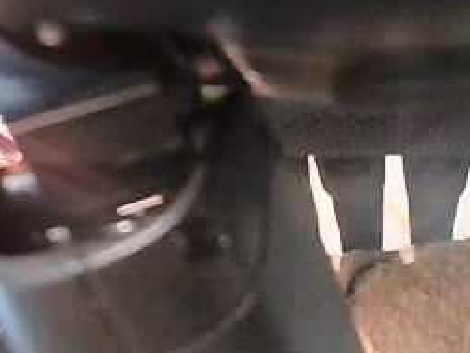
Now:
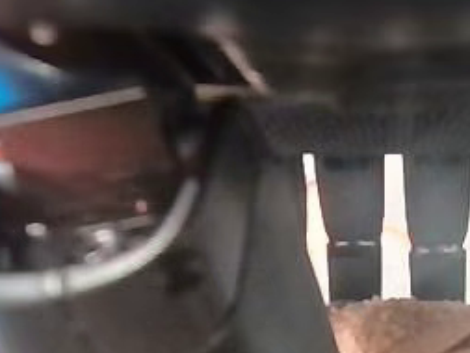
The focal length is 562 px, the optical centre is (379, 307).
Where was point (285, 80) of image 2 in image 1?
on the gripper
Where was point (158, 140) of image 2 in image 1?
on the gripper
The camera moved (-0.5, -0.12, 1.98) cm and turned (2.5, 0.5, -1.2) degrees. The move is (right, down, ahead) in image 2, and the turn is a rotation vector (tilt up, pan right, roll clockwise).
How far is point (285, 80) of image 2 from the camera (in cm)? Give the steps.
Match in image 1: it moves with the camera, so can't triangulate
Depth: about 6.0 cm
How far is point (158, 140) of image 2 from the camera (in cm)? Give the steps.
Match in image 1: it moves with the camera, so can't triangulate
Depth: about 5.6 cm
